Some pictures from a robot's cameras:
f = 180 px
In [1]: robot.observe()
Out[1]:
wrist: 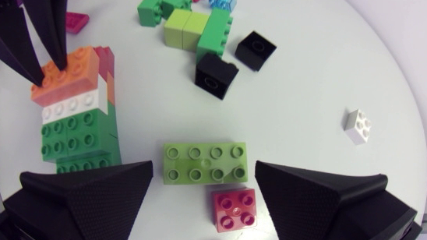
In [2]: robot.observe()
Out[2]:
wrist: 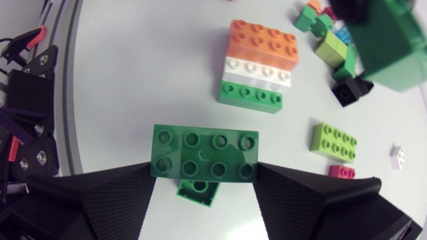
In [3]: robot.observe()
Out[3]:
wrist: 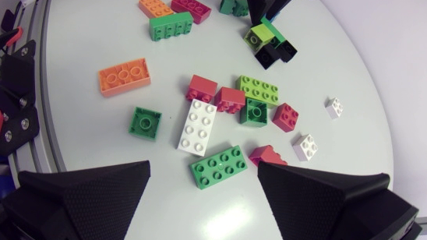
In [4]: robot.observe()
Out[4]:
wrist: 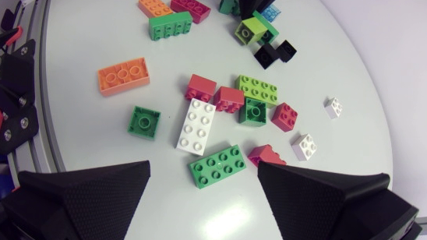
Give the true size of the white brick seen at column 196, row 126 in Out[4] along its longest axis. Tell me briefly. Approximately 6.2 centimeters.
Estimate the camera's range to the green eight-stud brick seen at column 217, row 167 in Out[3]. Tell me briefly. 19.9 centimeters from the camera.
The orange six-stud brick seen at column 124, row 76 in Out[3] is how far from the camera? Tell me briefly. It's 20.3 centimeters away.
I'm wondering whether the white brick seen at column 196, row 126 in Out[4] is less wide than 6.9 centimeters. Yes
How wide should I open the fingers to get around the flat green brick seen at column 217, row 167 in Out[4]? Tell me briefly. 3.1 centimeters wide.
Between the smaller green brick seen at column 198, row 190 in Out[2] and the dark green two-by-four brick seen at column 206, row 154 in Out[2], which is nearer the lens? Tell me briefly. It's the dark green two-by-four brick.
